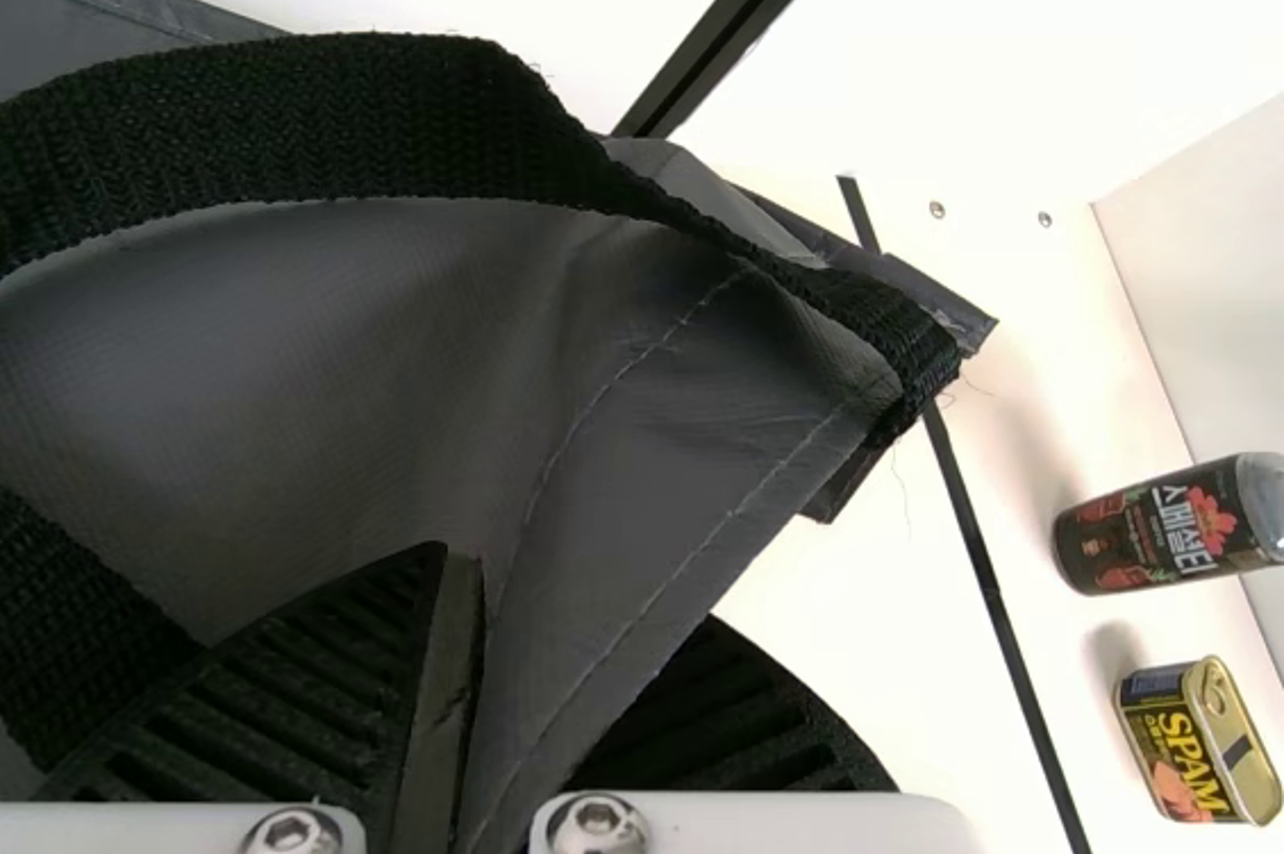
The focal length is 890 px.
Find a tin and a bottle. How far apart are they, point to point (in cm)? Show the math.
Tin: at (1201, 755), depth ≈ 53.6 cm
Bottle: at (1196, 523), depth ≈ 51.1 cm
Offset across the image ≈ 14.4 cm
Depth offset = 53.6 - 51.1 = 2.5 cm
Total distance = √(offset across the image² + depth offset²) = √(14.4² + 2.5²) = 14.6 cm
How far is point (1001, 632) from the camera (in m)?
0.535
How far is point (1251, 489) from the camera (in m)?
0.491
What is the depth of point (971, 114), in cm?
55.8
